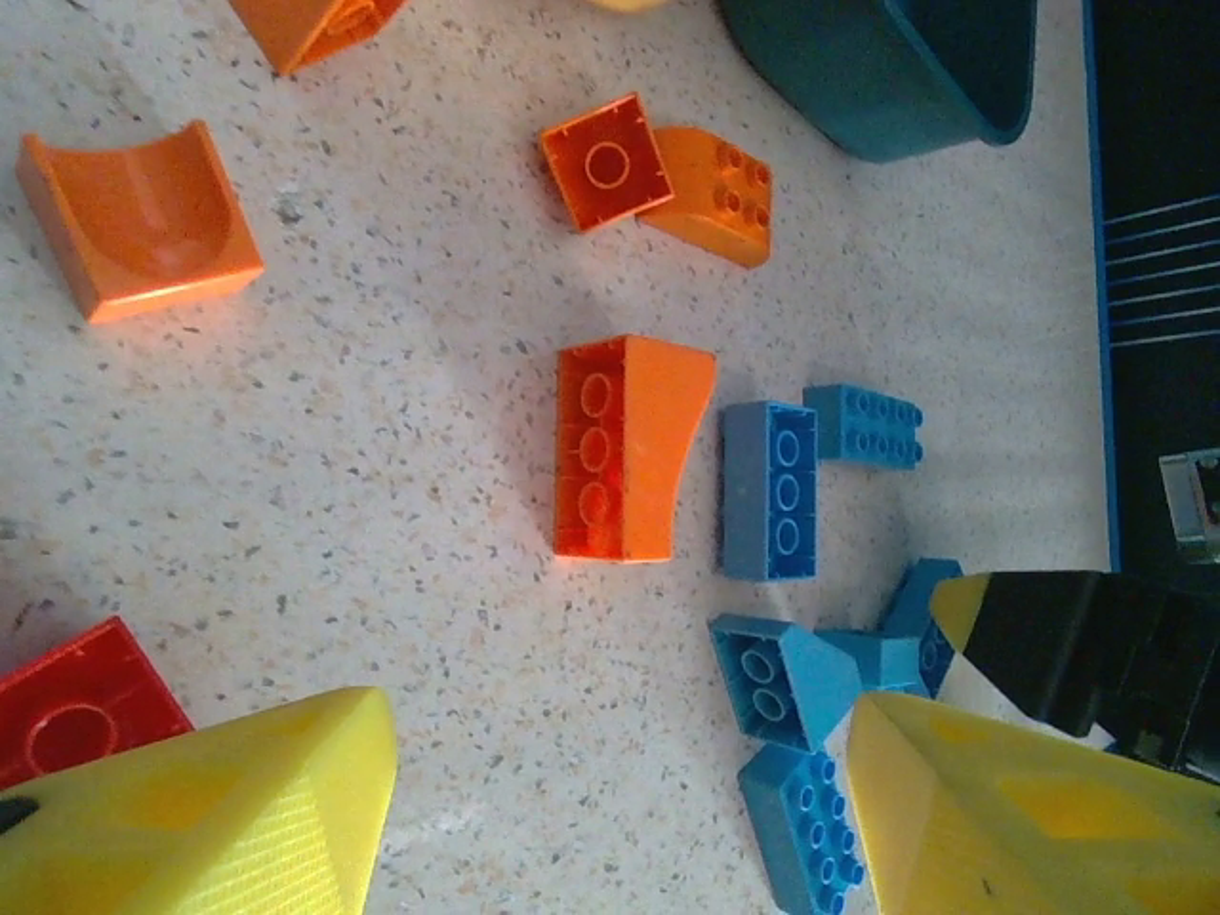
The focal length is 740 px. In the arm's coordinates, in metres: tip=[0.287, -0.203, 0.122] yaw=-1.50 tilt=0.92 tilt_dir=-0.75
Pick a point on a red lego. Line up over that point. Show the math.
Red lego: pixel (90, 700)
Where the gripper would land: (296, 634)
Error right in the picture: about -0.044 m
Error up in the picture: about -0.006 m
Picture right, in the arm's axes = (cos(yaw), sin(yaw)) = (cos(-1.50), sin(-1.50)) = (0.071, -0.997)
Picture up, in the arm's axes = (-sin(yaw), cos(yaw)) = (0.997, 0.071)
Move = error right * picture right + error up * picture up = -0.044 * (0.071, -0.997) + (-0.006) * (0.997, 0.071) = (-0.009, 0.043) m
New position = tip + move = (0.287, -0.203) + (-0.009, 0.043) = (0.278, -0.160) m
Distance to move = sqrt((-0.009)^2 + 0.043^2) = 0.044 m
Already lined up (within 0.02 m)? 0.044 >= 0.02, so no
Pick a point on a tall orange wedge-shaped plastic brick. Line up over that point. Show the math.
Tall orange wedge-shaped plastic brick: pixel (633, 391)
Where the gripper would land: (296, 634)
Error right in the picture: about 0.078 m
Error up in the picture: about 0.064 m
Picture right, in the arm's axes = (cos(yaw), sin(yaw)) = (cos(-1.50), sin(-1.50)) = (0.071, -0.997)
Picture up, in the arm's axes = (-sin(yaw), cos(yaw)) = (0.997, 0.071)
Move = error right * picture right + error up * picture up = 0.078 * (0.071, -0.997) + 0.064 * (0.997, 0.071) = (0.069, -0.073) m
New position = tip + move = (0.287, -0.203) + (0.069, -0.073) = (0.356, -0.276) m
Distance to move = sqrt(0.069^2 + (-0.073)^2) = 0.100 m
Already lined up (within 0.02 m)? 0.100 >= 0.02, so no
